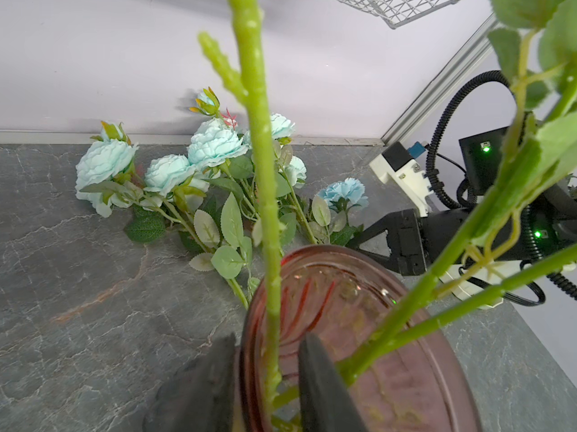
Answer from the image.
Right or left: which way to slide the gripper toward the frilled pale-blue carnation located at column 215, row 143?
left
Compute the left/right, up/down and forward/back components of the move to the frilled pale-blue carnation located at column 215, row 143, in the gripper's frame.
left 0.050 m / down 0.035 m / forward 0.275 m
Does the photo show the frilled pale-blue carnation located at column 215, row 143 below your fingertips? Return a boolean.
false
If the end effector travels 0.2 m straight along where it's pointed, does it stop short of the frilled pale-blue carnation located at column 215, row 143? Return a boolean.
true
